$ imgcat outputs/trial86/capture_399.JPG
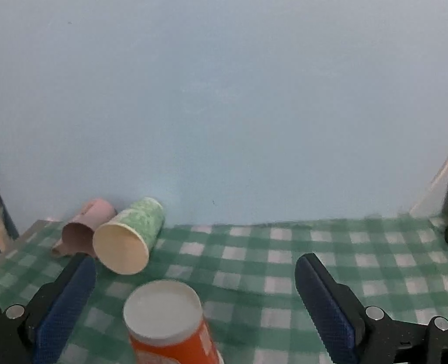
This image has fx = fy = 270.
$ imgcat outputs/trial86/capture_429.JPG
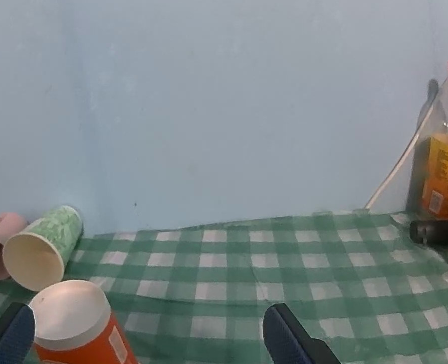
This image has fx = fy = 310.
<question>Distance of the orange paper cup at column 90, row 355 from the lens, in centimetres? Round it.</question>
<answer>15</answer>
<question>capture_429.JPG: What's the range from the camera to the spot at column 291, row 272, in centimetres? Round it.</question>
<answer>37</answer>
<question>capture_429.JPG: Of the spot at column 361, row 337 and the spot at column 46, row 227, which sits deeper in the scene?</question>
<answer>spot at column 46, row 227</answer>
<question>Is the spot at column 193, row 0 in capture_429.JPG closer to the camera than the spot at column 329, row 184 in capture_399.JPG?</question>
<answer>yes</answer>
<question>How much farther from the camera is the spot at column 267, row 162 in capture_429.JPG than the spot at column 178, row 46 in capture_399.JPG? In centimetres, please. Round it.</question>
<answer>9</answer>
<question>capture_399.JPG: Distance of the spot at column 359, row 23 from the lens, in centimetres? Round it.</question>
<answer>31</answer>
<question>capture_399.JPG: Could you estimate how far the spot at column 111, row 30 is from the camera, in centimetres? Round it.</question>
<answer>35</answer>
